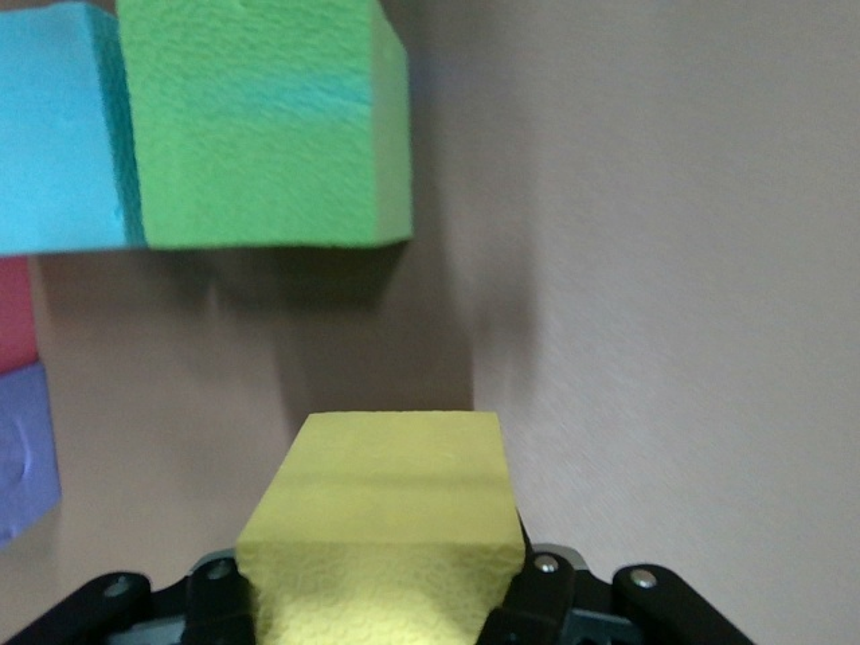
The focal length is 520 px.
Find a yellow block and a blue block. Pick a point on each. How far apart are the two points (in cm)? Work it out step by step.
Yellow block: at (380, 538), depth ≈ 10.7 cm
Blue block: at (28, 456), depth ≈ 19.5 cm
Gap across the image ≈ 14.3 cm
Depth gap = 19.5 - 10.7 = 8.8 cm
Total distance = √(gap across the image² + depth gap²) = √(14.3² + 8.8²) = 16.8 cm
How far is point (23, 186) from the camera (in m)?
0.131
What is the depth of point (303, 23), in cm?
11.7
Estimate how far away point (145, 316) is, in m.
0.196
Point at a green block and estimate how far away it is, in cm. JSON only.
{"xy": [270, 104], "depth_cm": 12.1}
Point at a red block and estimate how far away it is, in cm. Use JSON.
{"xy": [19, 352], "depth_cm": 19.0}
